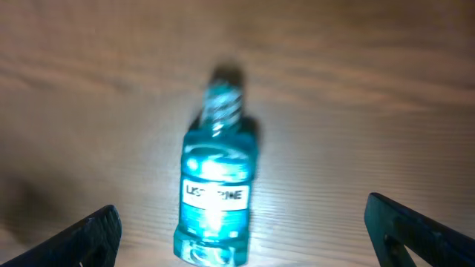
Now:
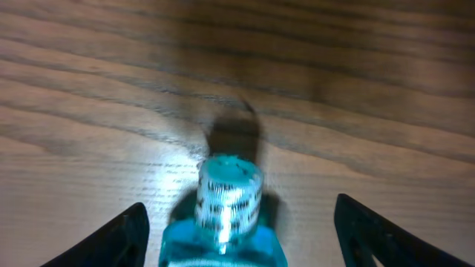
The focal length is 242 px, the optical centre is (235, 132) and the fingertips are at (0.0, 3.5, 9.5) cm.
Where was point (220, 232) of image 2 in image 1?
[213, 124]
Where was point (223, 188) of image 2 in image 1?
[215, 97]
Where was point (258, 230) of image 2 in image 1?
[242, 135]
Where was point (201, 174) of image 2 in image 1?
[205, 91]
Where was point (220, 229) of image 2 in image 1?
[213, 122]
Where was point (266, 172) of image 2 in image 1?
[249, 101]
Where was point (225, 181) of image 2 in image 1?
[216, 92]
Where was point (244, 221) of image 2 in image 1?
[227, 117]
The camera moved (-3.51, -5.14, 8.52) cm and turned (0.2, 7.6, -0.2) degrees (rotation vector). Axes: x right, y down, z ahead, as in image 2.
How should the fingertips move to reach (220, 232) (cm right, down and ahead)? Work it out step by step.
In image 1: (213, 124)
Lens distortion: small
Without the rotation = (213, 124) rotated by (-0.2, -7.6, 0.2) degrees = (180, 125)
Parallax in y = 125 - 232 = -107 px
Pixels from centre = 125 - 132 = -7 px
Depth = (focal length * move down - pixels from centre * move ahead) / parallax = (242 * (-5.14) - (-7) * 8.52) / (-107) = (-1243.88 - (-59.64)) / (-107) = -1184.24 / (-107) = 11.1 cm
Right of the camera = (x - centre x) * depth / focal length = (220 - 235) * 11.1 / 242 = -0.7 cm
Down from the camera = (y - centre y) * depth / focal length = (232 - 132) * 11.1 / 242 = 4.6 cm
Offset = (right, down, depth) - fingertips = (-0.7, 4.6, 11.1) - (0.0, 3.5, 9.5) = (-0.7, 1.1, 1.6) cm
Would the fingertips close on that exact spot? maybe
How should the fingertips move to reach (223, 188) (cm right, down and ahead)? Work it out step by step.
In image 1: (215, 97)
Lens distortion: small
Without the rotation = (215, 97) rotated by (-0.2, -7.6, 0.2) degrees = (182, 97)
Parallax in y = 97 - 188 = -91 px
Pixels from centre = 97 - 132 = -35 px
Depth = (focal length * move down - pixels from centre * move ahead) / parallax = (242 * (-5.14) - (-35) * 8.52) / (-91) = (-1243.88 - (-298.2)) / (-91) = -945.68 / (-91) = 10.4 cm
Right of the camera = (x - centre x) * depth / focal length = (223 - 235) * 10.4 / 242 = -0.5 cm
Down from the camera = (y - centre y) * depth / focal length = (188 - 132) * 10.4 / 242 = 2.4 cm
Offset = (right, down, depth) - fingertips = (-0.5, 2.4, 10.4) - (0.0, 3.5, 9.5) = (-0.5, -1.1, 0.9) cm
Would the fingertips close on that exact spot? maybe
